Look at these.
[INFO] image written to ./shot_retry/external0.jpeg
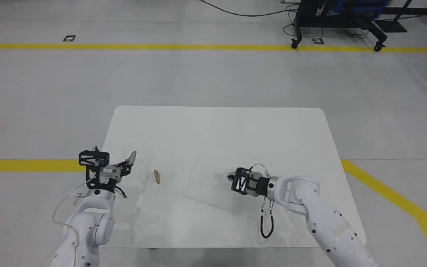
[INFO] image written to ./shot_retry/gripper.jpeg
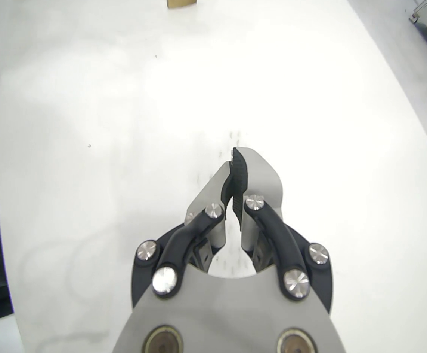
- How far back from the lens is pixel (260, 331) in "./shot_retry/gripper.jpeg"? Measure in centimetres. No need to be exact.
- 5 centimeters
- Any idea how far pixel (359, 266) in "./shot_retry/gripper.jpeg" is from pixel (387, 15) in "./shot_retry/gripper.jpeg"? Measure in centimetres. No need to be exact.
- 304 centimeters
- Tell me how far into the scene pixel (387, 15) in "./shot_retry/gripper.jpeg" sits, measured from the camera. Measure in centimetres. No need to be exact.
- 159 centimeters
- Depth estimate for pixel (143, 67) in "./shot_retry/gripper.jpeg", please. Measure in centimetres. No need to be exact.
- 21 centimeters
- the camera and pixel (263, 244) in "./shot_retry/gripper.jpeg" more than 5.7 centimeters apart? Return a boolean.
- true
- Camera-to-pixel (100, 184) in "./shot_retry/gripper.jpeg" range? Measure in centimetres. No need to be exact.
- 18 centimeters
